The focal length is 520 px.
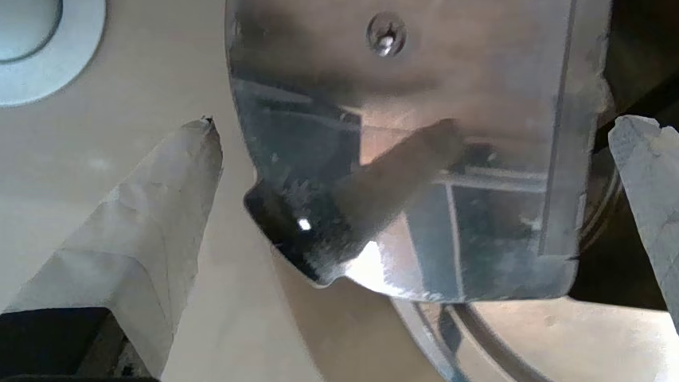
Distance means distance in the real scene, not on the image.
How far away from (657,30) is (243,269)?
16.1 cm

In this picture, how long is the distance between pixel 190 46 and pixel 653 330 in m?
0.180

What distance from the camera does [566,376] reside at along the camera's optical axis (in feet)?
0.549

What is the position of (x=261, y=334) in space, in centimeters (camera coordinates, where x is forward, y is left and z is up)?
(16.7, 2.4, -4.5)

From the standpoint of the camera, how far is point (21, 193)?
162 mm

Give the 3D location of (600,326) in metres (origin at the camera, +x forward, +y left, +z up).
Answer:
(0.169, -0.087, -0.045)

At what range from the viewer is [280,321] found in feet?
0.548

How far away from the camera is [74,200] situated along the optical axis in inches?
6.41

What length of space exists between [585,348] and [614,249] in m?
0.034

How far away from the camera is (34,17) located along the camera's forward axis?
15.5 centimetres

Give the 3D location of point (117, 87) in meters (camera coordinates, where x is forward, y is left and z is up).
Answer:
(0.163, 0.068, 0.032)

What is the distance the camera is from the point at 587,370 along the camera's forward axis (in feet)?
0.553

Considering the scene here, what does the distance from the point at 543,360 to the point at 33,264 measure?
0.543ft

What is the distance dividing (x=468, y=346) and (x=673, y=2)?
0.136 metres

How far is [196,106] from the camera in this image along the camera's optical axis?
0.163 metres

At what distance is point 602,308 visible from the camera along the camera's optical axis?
6.66 inches

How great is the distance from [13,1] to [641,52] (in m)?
0.197

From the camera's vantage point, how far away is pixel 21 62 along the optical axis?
0.159 m
